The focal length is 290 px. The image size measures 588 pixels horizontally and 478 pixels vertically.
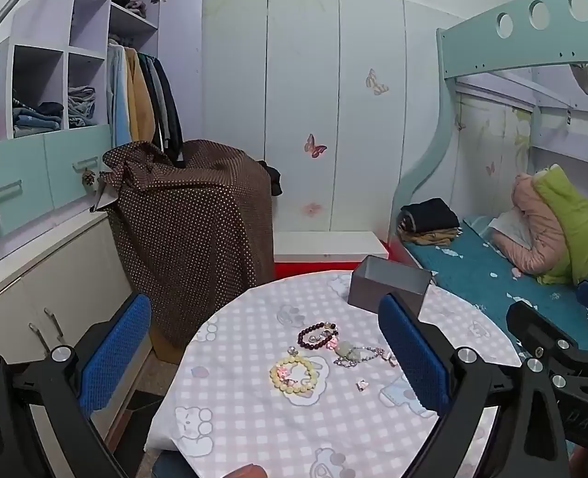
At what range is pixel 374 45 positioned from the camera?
1.272 m

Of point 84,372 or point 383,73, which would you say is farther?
point 383,73

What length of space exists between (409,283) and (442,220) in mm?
1053

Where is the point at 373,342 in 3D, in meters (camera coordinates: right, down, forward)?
(0.135, 0.174, 0.441)

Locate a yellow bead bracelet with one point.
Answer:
(296,374)

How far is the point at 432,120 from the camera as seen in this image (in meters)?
1.445

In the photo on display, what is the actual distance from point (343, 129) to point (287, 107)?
330 mm

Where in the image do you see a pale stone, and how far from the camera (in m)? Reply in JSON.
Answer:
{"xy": [357, 355], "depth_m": 0.412}

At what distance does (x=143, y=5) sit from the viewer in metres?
0.939

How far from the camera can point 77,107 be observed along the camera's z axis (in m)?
0.719

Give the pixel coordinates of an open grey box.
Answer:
(389, 287)

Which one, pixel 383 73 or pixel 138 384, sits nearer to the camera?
pixel 138 384

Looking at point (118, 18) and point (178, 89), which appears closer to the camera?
point (118, 18)

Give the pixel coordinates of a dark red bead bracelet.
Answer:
[315, 335]

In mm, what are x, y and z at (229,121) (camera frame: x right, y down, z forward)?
(-343, -641, 1428)

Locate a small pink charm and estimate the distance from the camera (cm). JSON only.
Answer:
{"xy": [362, 384], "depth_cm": 35.9}

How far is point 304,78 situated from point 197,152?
2.292ft

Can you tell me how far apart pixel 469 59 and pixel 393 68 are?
46.3cm

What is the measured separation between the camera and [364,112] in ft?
4.707

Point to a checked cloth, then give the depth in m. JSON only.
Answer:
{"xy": [264, 416], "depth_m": 0.311}

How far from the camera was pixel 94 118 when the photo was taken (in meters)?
0.844

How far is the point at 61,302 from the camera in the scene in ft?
1.865

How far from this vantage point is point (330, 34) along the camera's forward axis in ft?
4.098
